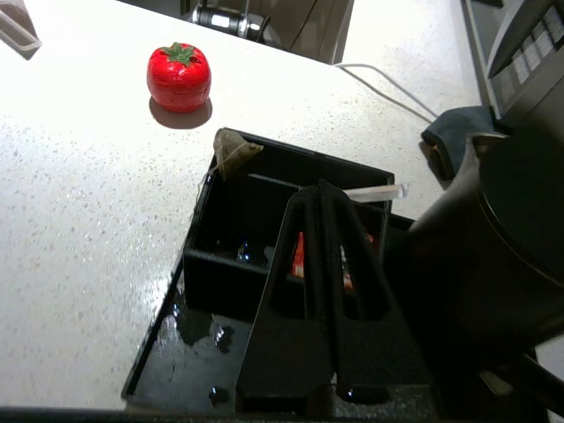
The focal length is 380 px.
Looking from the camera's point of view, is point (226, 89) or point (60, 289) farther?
point (226, 89)

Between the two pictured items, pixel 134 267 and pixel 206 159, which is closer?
pixel 134 267

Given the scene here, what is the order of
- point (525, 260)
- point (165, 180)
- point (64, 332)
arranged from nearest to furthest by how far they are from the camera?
point (525, 260), point (64, 332), point (165, 180)

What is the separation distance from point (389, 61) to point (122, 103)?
41.5 centimetres

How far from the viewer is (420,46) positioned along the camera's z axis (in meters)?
0.67

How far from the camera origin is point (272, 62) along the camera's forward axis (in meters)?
0.56

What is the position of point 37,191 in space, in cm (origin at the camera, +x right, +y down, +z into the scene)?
(-24.4, -2.0, 38.0)

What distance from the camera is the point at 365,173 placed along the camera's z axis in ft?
1.14

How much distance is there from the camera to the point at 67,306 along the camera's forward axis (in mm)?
325

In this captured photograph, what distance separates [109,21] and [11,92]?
0.585 feet

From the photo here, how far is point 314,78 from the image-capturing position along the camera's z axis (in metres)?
0.56

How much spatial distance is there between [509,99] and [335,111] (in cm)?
23.2

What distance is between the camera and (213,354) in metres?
0.32

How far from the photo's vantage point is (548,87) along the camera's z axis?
1.528 feet

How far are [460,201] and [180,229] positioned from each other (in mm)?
257

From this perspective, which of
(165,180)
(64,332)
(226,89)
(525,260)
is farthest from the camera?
(226,89)

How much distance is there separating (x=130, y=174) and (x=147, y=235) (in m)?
0.08

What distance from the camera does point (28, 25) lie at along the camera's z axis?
486 millimetres

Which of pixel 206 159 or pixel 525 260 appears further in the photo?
pixel 206 159

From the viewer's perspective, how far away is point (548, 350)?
39.1cm

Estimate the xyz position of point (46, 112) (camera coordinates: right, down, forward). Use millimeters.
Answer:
(-270, -114, 438)

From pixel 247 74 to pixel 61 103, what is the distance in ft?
0.77

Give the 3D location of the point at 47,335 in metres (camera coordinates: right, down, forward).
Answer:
(-0.191, 0.101, 0.310)
